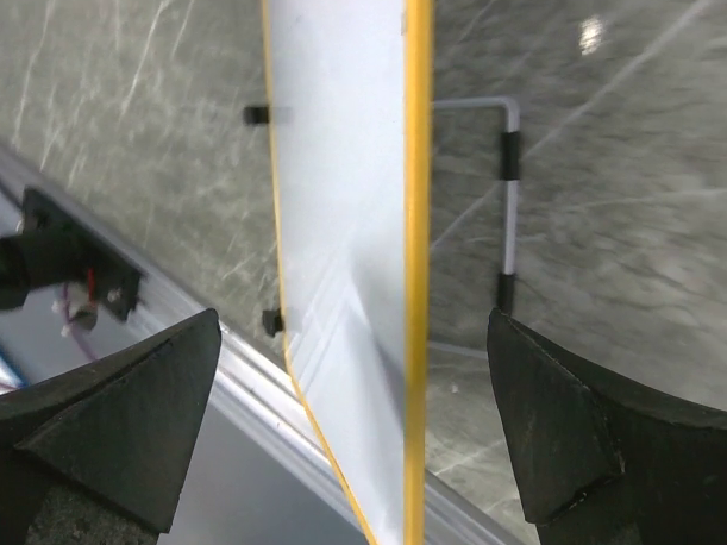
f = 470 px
> What is the Euclidean distance between the surface at x=250, y=381 and the surface at x=581, y=215? Report lengths in mm. A rough figure will do.
They're about 306 mm apart.
> What's the range from the camera to the surface at x=545, y=132? Report lengths in mm. A rough figure will do.
Maybe 245 mm.
> the camera and the surface at x=495, y=464 more than 230 mm apart?
yes
> how far is it the surface at x=545, y=132 to the surface at x=495, y=464
Report lengths in mm. A rough figure will do.
Around 214 mm.
> Which is the more faraway one, the surface at x=245, y=61 or the surface at x=581, y=215?
the surface at x=245, y=61
> How far is the surface at x=250, y=381 from where the picture was taken? Report lengths in mm. A rough figure will do.
421 mm, roughly.
